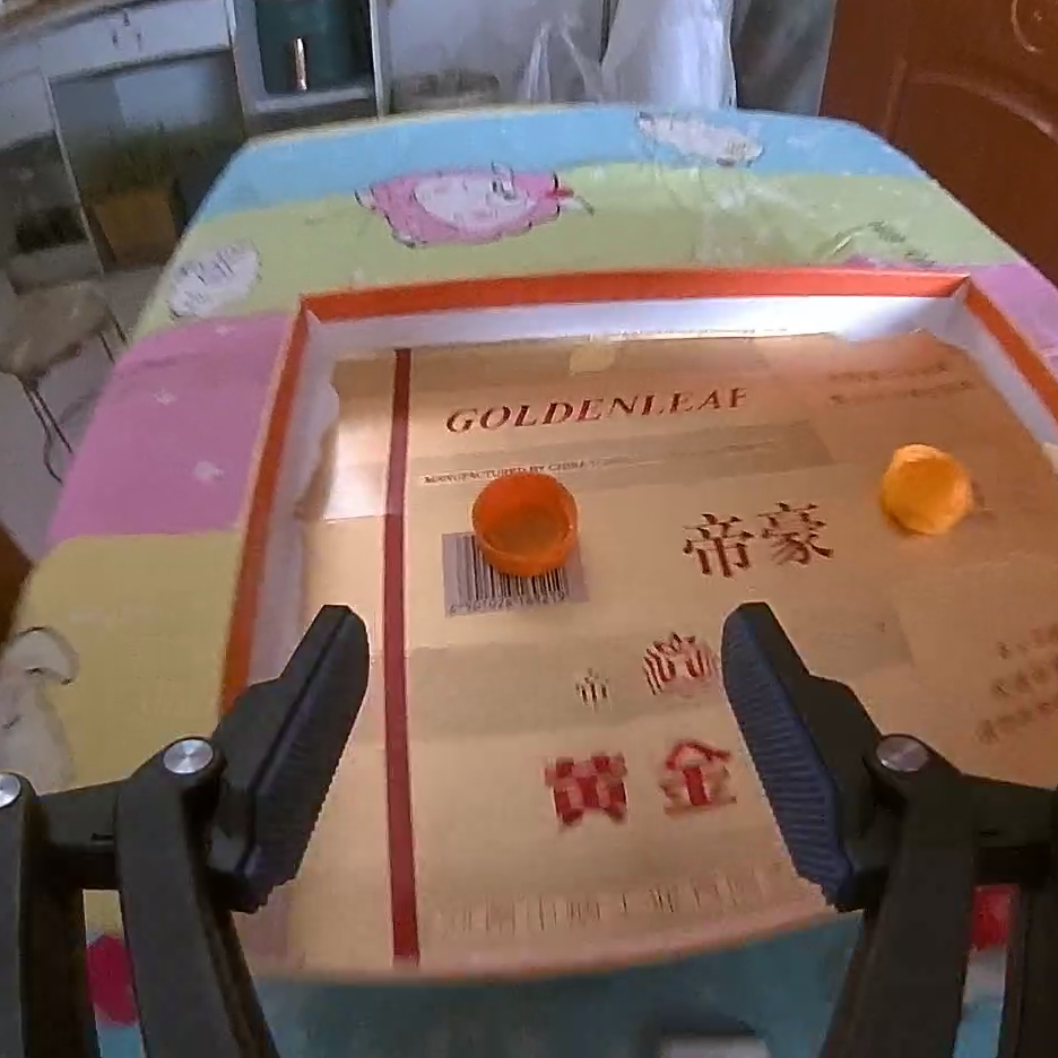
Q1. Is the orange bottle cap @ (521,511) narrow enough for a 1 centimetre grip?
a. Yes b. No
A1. b

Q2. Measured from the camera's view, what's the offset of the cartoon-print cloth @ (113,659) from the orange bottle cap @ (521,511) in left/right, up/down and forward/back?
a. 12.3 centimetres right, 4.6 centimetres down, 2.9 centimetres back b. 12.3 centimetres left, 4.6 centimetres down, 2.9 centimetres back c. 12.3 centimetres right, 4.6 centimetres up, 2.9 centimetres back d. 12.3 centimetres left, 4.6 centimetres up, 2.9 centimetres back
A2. b

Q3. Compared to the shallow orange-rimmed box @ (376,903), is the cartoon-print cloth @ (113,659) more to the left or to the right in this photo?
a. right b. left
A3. b

